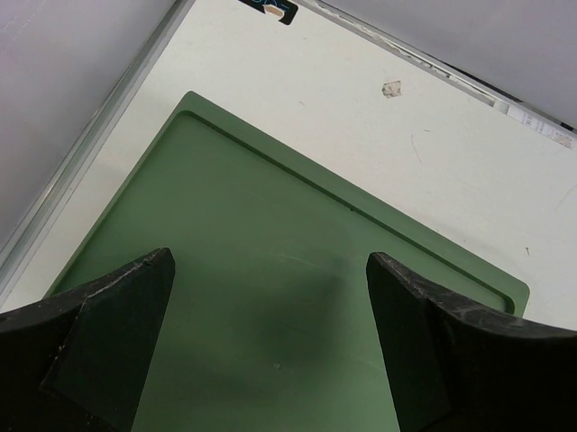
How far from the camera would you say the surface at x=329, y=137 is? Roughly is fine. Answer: I'd estimate 42 cm.
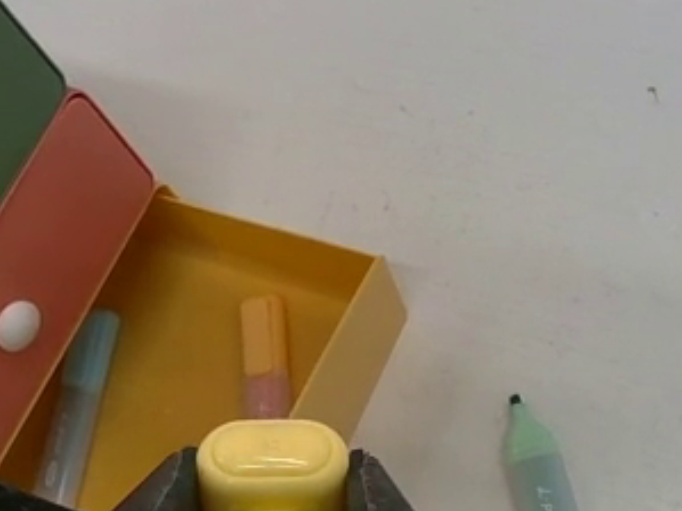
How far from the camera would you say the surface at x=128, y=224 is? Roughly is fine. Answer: I'd estimate 41 cm.
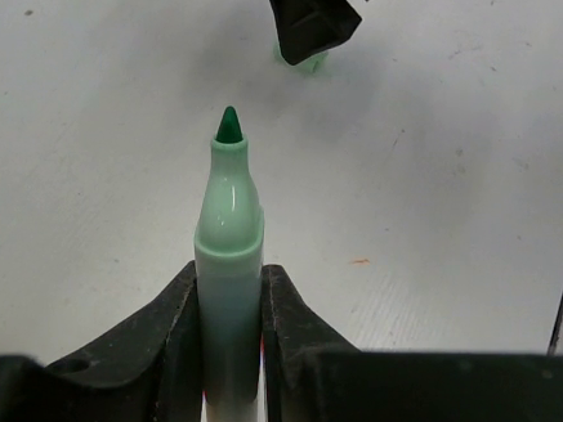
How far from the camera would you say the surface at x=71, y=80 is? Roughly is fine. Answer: I'd estimate 40 cm.
